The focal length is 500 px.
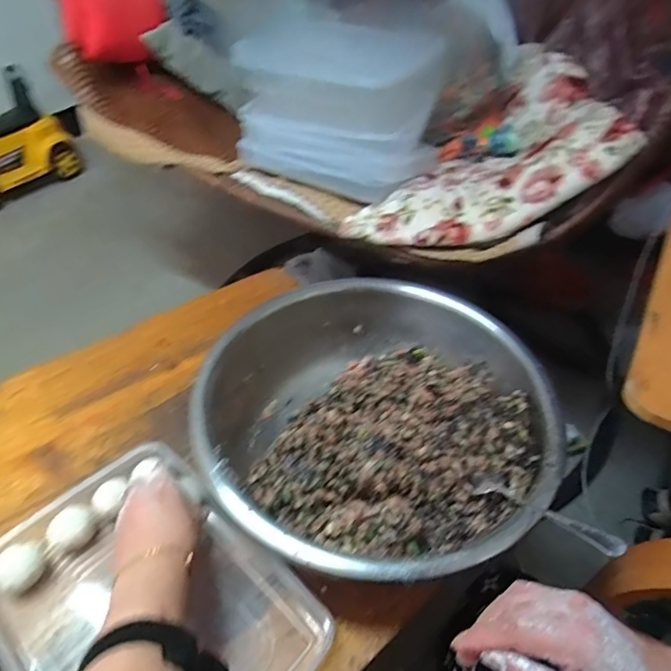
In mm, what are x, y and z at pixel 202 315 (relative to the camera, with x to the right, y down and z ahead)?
(-211, -31, 801)

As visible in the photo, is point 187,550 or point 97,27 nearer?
point 187,550

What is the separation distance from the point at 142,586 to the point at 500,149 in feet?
3.188

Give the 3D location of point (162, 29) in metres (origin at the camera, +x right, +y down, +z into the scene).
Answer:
(-0.402, -0.712, 1.201)

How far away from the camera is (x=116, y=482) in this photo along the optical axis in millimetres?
556

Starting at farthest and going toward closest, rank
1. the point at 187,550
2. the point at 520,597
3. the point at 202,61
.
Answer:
the point at 202,61 → the point at 187,550 → the point at 520,597

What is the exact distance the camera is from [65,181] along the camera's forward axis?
81.84 inches

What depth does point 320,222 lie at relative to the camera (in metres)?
0.962

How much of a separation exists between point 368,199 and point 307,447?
54.2cm

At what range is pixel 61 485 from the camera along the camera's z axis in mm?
585

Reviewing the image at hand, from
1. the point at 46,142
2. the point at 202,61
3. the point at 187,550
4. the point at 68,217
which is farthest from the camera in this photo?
the point at 46,142

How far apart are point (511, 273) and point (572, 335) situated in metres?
0.272

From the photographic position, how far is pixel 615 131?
2.196 feet

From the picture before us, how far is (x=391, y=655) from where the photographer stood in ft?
2.828

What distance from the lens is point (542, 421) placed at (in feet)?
1.718

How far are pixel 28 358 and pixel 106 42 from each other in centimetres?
89.4

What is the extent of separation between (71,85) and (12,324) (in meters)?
0.773

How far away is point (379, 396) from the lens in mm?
626

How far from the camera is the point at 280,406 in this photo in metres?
0.662

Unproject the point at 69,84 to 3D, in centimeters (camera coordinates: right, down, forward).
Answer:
(-60.2, -56.8, 117.0)

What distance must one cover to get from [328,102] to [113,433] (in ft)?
2.731

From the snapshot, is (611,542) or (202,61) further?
(202,61)

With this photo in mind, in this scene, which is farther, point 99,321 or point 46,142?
point 46,142
